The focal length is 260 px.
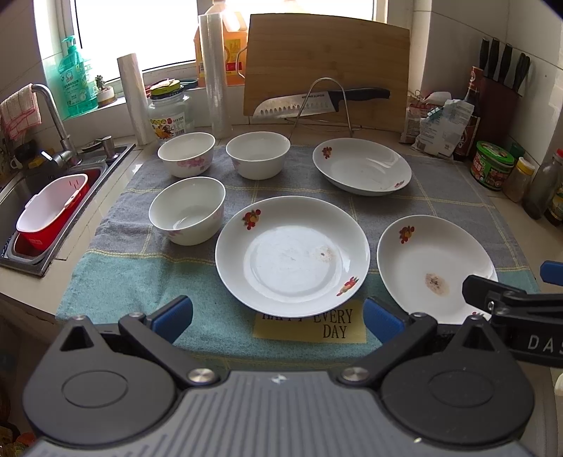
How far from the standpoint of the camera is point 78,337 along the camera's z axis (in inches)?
2.72

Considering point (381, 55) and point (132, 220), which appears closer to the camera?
point (132, 220)

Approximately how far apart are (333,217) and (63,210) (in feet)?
1.687

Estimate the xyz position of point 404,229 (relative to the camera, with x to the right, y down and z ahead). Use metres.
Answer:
(0.174, -0.008, 0.331)

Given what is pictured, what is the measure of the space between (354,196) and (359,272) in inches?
6.72

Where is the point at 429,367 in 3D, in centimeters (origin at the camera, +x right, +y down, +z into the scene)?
(4.0, 3.5, 5.4)

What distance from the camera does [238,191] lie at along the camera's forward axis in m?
0.426

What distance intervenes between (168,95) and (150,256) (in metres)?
0.376

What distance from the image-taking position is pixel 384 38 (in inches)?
16.05

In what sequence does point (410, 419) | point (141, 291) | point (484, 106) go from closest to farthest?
point (410, 419) → point (141, 291) → point (484, 106)

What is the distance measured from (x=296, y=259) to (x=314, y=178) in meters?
0.185

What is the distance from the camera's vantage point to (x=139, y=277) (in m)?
0.308

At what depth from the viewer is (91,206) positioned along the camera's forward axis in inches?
16.70

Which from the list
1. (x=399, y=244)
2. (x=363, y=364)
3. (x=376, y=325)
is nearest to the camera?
(x=363, y=364)

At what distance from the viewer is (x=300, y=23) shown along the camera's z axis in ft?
1.388

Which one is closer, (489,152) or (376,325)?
(376,325)

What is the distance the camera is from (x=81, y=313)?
26.5 cm

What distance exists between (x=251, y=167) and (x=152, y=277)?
224 mm

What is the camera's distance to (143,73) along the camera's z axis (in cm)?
61.4

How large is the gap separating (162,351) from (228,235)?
261mm

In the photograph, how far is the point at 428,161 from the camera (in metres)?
0.502

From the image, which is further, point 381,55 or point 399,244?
point 381,55

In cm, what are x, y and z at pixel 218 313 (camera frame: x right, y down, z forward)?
(-6.7, 8.7, 27.8)
